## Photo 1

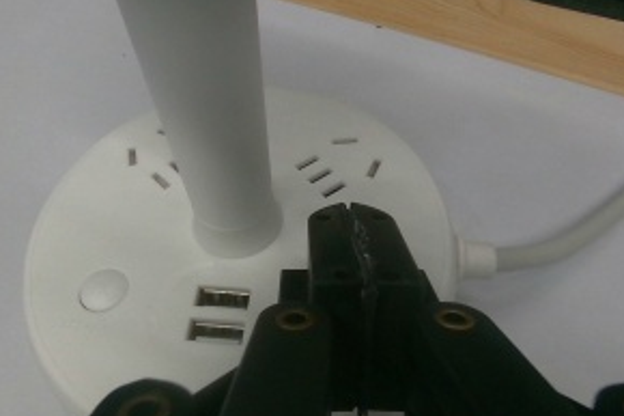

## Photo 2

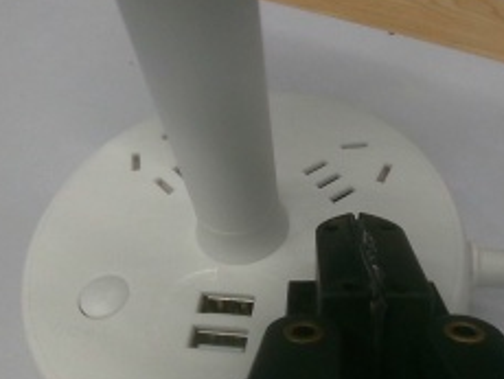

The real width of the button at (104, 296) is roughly 12 millimetres.
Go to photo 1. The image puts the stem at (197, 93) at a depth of 83 millimetres.
